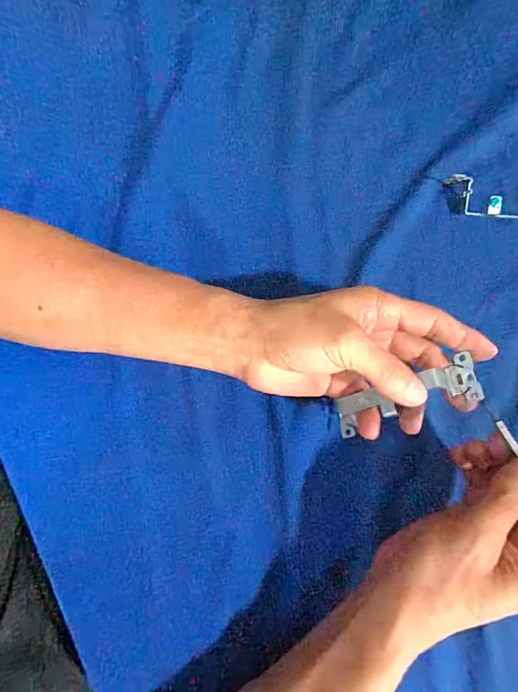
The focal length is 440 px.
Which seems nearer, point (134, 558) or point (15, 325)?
point (15, 325)

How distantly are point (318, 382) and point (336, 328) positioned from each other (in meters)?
0.059

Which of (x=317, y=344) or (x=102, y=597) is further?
(x=102, y=597)

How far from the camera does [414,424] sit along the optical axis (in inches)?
10.70

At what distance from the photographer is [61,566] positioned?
1.139 ft

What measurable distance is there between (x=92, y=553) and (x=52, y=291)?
0.204 m

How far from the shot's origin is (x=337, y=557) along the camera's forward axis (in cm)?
32.1

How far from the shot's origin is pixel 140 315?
0.290 meters

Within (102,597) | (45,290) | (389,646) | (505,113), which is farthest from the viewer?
(505,113)

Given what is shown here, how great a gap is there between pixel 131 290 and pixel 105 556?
0.211 m

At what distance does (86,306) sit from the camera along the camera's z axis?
0.295m

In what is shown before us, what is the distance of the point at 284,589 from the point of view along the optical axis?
1.054 ft

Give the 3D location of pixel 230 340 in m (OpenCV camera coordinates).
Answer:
(-0.017, -0.003, 0.277)

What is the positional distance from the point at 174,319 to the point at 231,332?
0.039 meters

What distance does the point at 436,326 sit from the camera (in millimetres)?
277

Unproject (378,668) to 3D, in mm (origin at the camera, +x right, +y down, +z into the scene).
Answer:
(68, 182, 245)

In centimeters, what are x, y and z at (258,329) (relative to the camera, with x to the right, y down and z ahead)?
(0.0, -0.9, 26.6)

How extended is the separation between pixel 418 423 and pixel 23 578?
37.5 centimetres

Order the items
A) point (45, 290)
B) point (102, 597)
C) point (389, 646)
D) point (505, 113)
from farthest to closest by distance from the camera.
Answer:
point (505, 113)
point (102, 597)
point (45, 290)
point (389, 646)

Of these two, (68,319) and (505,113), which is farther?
(505,113)

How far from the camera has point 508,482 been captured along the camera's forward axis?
0.245m

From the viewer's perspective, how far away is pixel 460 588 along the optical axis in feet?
0.760

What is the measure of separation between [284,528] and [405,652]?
12.0 centimetres
